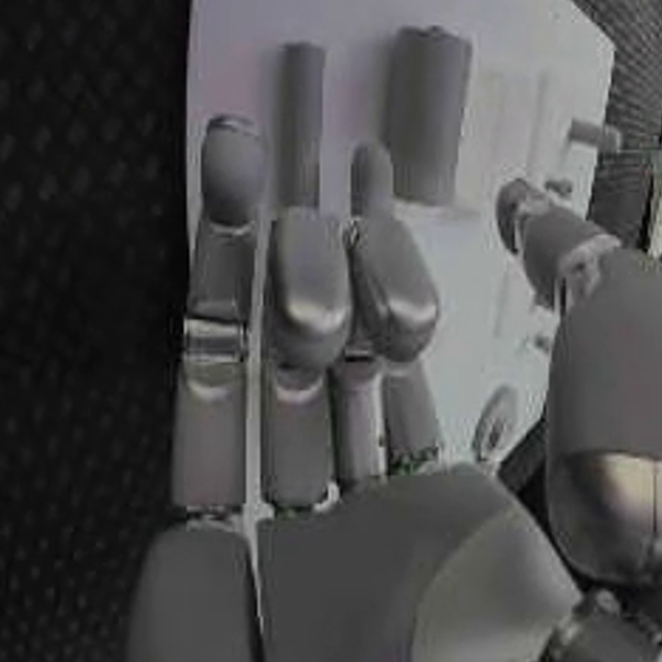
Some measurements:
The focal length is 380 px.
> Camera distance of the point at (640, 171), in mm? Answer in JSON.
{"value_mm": 414}
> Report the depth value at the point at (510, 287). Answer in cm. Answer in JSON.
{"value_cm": 27.9}
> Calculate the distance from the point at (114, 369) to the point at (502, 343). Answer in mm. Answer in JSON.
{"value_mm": 280}
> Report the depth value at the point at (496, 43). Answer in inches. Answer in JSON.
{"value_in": 7.0}
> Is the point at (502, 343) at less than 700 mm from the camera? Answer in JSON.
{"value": true}
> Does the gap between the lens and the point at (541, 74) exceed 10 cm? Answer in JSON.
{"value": true}
